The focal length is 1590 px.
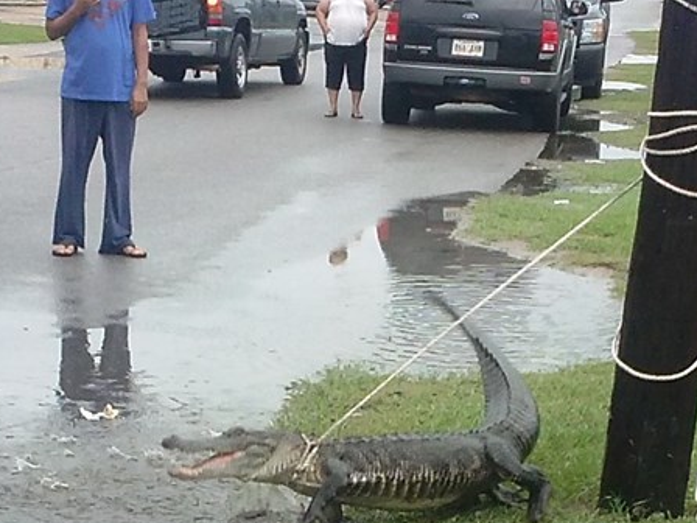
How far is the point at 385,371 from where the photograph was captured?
6.87 m

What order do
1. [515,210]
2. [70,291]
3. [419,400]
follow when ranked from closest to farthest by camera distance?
[419,400] < [70,291] < [515,210]

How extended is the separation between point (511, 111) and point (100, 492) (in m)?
13.6

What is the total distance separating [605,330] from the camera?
7.81 meters

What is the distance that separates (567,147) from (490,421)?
11226 millimetres

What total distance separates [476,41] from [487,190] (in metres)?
3.77

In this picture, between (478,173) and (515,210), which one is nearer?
(515,210)

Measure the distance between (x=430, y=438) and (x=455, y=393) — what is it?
61.3 inches

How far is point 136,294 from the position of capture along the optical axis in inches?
327

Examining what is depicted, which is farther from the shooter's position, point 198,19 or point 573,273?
point 198,19

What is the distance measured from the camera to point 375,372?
22.4 ft

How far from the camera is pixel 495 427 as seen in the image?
5.10m

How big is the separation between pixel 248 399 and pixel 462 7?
10.4 metres

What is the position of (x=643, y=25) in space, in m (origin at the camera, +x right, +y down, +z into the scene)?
(9.22, -7.39, 50.31)

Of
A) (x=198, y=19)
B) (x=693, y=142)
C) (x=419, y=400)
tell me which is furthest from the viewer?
(x=198, y=19)

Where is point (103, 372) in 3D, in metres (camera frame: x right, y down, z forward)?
(-1.05, 0.48, 6.77)

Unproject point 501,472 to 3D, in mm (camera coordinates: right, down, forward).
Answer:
(466, 643, 4893)

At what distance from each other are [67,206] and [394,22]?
7.87 m

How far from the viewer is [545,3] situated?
16119 mm

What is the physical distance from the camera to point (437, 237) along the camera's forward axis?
1047 centimetres

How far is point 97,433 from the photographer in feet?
19.4

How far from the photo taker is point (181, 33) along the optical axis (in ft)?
62.7

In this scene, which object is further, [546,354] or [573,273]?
[573,273]
